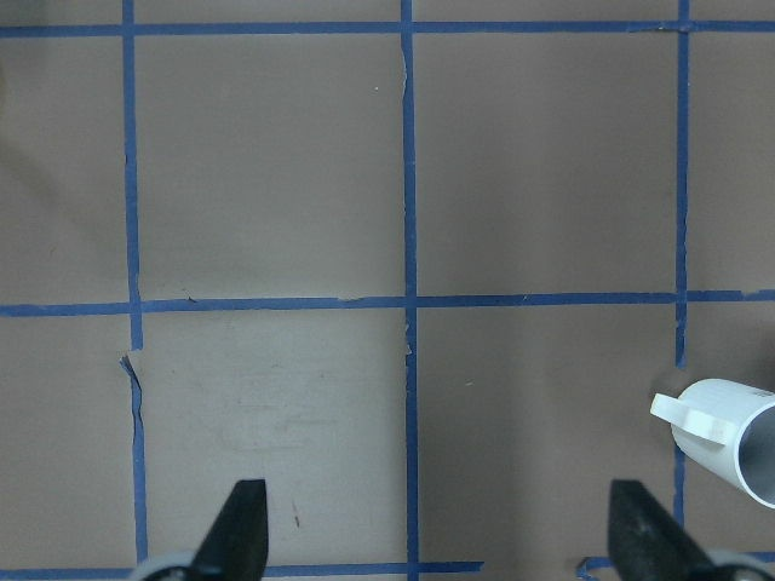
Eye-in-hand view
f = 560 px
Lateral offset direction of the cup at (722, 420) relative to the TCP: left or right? right
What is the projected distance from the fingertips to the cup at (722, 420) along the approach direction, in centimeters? about 24.9 centimeters
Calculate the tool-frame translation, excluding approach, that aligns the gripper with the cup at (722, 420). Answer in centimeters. right: 23.4 centimeters, down: 6.5 centimeters
